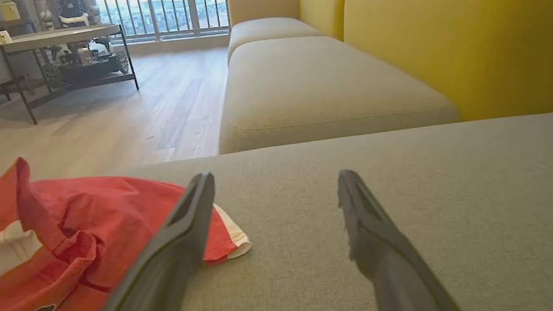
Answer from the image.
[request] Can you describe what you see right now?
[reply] I see a red cloth on a beige couch with yellow backs, with my two gripper fingers in front, and a table on a wood floor near a window with railings.
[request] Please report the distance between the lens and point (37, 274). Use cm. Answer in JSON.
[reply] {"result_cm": 24}
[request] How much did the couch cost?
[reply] I can't tell from the photo.
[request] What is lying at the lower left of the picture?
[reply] A piece of red cloth
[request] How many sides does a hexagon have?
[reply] Six sides
